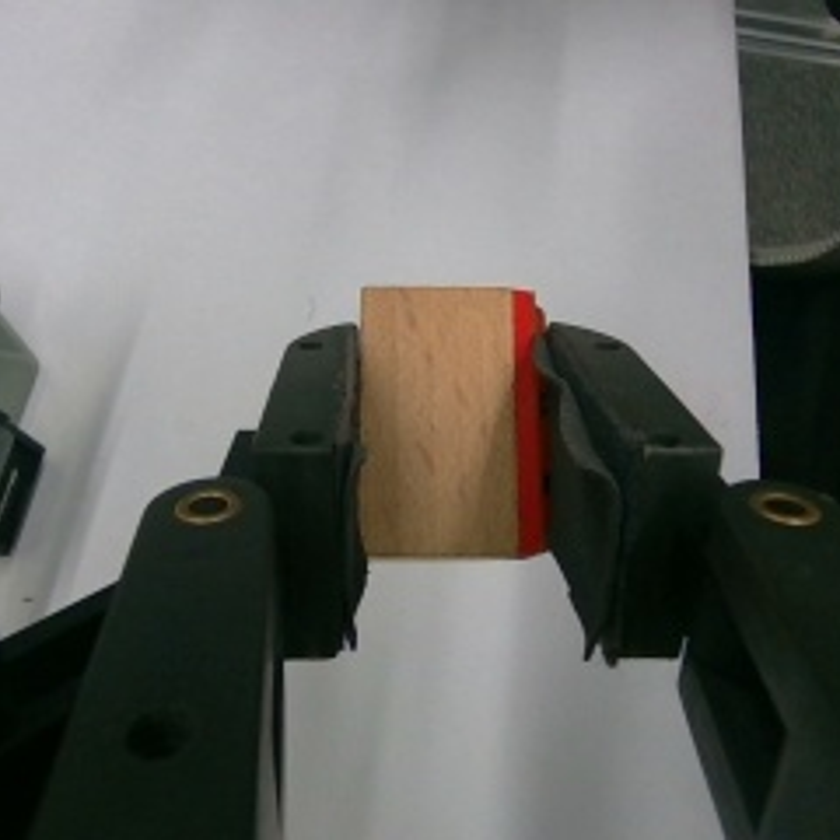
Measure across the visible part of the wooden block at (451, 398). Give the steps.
Physical size ≈ 3.2 cm
Edges: (451, 288), (451, 554)
Size in pixels = 554 - 288 = 266 px
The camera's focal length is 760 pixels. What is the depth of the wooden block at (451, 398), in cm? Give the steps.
Distance from the camera = focal length × physical size / size in pixels = 760 × 3.2 / 266 = 9.1 cm
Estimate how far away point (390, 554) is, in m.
0.086
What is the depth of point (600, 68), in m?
0.239
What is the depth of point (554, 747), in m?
0.161
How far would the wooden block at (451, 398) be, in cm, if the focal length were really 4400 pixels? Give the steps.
Distance from the camera = focal length × physical size / size in pixels = 4400 × 3.2 / 266 = 52.9 cm
